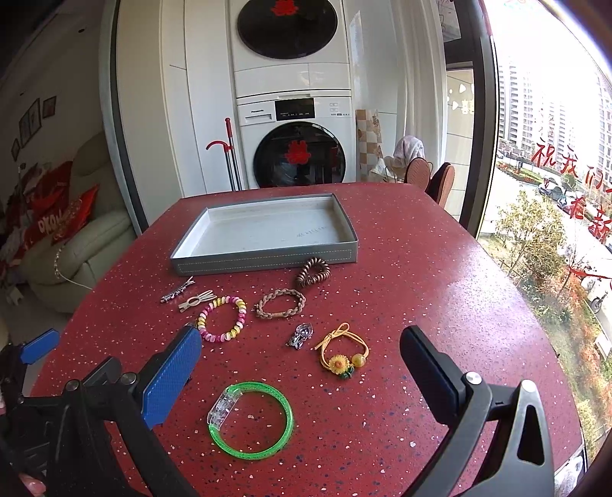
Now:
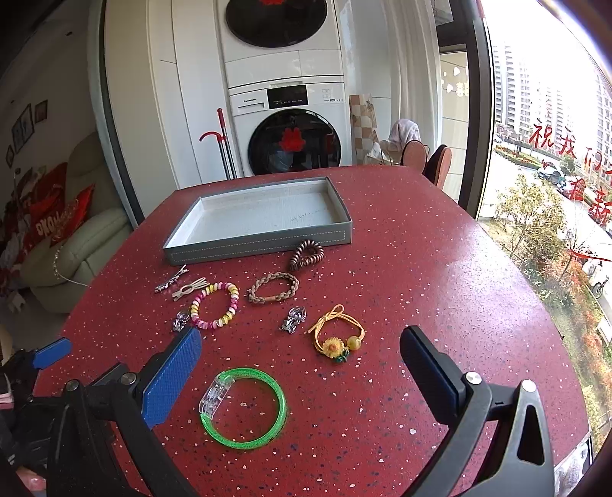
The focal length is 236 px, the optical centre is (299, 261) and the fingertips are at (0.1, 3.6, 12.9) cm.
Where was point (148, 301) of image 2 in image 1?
[154, 310]
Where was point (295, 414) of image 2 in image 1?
[301, 427]
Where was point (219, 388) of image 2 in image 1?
[228, 400]
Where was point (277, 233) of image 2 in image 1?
[285, 249]
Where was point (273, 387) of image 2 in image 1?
[280, 401]
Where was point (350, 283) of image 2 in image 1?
[355, 301]
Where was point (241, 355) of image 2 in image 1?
[249, 369]
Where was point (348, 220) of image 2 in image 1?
[354, 238]
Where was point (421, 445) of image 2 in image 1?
[420, 457]
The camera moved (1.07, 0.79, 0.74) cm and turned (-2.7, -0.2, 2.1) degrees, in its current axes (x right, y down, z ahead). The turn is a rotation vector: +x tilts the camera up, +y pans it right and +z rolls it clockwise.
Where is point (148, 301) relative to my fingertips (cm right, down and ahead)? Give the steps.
Match in image 1: (154, 310)
Lens distortion: too large to triangulate
Depth ≈ 28.5 cm
Right of the camera ≈ -21.7 cm
Down from the camera ≈ 5.7 cm
From the fingertips = (right, down, depth) - fingertips = (-21.7, 5.7, 28.5) - (0.1, 3.6, 12.9) = (-21.8, 2.1, 15.6) cm
Between the fingers? no
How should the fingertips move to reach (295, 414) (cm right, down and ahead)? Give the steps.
Match in image 1: (301, 427)
Lens distortion: too large to triangulate
Depth ≈ 16.3 cm
Right of the camera ≈ -0.4 cm
Down from the camera ≈ 12.5 cm
From the fingertips = (right, down, depth) - fingertips = (-0.4, 12.5, 16.3) - (0.1, 3.6, 12.9) = (-0.5, 8.9, 3.4) cm
Between the fingers? no
